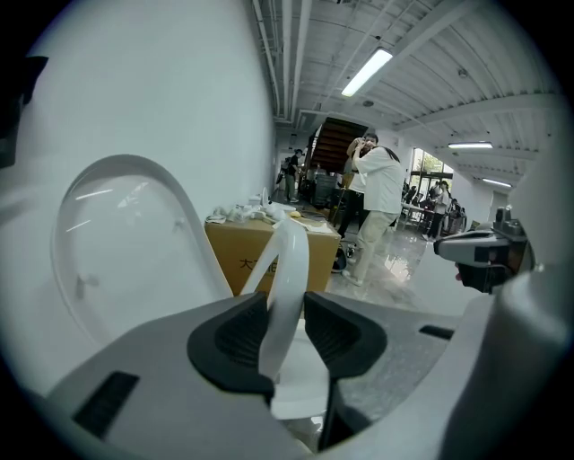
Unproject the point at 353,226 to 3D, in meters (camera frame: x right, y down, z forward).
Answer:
(1.600, -0.011, 3.028)

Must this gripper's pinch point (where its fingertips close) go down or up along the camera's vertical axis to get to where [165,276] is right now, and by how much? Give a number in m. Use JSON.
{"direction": "down", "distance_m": 0.062}

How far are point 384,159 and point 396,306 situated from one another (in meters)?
1.378

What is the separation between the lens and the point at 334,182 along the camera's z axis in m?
3.293

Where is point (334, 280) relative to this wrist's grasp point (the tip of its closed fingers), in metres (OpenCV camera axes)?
(0.489, 0.505, 1.209)

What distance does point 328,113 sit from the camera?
2.542 meters

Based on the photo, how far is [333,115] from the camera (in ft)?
8.548

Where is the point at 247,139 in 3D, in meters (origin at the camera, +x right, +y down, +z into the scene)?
(-0.431, -0.985, 1.341)

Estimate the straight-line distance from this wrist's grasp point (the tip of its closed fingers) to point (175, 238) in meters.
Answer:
0.346

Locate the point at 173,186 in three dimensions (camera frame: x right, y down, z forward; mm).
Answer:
(-283, -103, 275)

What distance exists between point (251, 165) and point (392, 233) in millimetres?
3659

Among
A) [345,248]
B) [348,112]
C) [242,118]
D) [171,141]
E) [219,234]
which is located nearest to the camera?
[171,141]

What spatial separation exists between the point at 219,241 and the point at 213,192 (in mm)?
316

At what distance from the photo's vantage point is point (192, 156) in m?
0.540

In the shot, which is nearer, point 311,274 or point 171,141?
point 171,141

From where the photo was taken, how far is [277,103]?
7.162ft

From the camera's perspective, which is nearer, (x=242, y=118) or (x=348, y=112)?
(x=242, y=118)

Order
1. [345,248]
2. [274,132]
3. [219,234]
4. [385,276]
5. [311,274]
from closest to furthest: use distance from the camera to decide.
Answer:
[219,234], [311,274], [385,276], [345,248], [274,132]

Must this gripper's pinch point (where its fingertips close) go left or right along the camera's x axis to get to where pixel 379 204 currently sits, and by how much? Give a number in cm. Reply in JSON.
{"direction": "right", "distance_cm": 84.7}

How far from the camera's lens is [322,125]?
10.567 ft

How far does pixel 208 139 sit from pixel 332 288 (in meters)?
1.529

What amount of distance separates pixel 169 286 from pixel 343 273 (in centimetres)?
151.0

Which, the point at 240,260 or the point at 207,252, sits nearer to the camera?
the point at 207,252

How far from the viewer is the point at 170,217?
28.0 centimetres

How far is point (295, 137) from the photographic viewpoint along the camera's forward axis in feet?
14.170

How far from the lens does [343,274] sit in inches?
54.48

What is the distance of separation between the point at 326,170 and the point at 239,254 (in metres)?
4.534
